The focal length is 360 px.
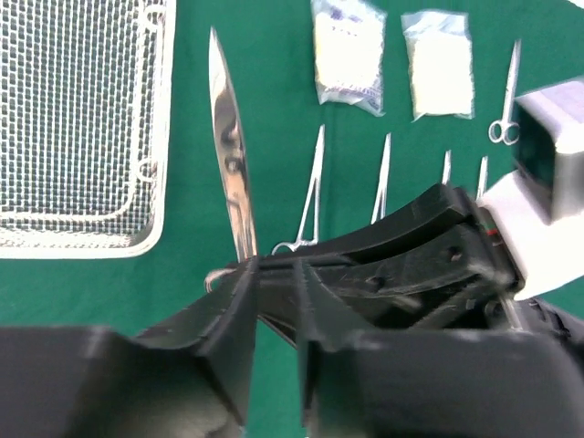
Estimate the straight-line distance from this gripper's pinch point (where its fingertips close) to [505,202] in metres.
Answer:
0.106

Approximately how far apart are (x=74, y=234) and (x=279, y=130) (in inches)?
8.32

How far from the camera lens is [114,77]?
0.305 metres

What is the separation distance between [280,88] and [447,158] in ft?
0.773

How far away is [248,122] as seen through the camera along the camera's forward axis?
1.166ft

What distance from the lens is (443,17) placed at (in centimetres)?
41.9

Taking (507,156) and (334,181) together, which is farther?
(507,156)

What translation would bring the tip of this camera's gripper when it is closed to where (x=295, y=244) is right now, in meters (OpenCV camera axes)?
(0.010, 0.006, 0.241)

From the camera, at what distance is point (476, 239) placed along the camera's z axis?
0.460 feet

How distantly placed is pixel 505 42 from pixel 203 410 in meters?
0.568

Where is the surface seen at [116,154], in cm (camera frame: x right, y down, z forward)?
(-15.4, -6.1, 31.5)

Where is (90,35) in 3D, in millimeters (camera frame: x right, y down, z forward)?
(-166, -156, 294)

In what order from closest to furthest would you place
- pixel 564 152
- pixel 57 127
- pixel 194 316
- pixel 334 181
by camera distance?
pixel 194 316, pixel 564 152, pixel 57 127, pixel 334 181

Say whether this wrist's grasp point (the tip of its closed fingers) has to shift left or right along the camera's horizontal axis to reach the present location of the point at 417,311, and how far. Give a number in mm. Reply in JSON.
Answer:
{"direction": "right", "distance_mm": 58}

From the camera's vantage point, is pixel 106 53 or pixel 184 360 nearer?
pixel 184 360

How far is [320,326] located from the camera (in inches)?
3.06

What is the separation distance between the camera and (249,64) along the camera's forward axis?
0.348 m

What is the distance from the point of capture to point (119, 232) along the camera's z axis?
1.058ft

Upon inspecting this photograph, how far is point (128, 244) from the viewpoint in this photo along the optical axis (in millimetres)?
281

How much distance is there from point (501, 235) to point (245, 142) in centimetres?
26.1

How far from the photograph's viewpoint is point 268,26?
0.350 m

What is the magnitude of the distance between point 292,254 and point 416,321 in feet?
0.217

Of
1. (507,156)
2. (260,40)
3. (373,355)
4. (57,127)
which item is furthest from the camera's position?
(507,156)

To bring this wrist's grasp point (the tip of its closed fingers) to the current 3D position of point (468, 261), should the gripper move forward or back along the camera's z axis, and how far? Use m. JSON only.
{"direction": "back", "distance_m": 0.019}

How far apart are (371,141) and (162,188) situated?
0.245 meters

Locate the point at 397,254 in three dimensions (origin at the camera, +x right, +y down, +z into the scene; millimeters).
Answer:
(50, 14, 166)
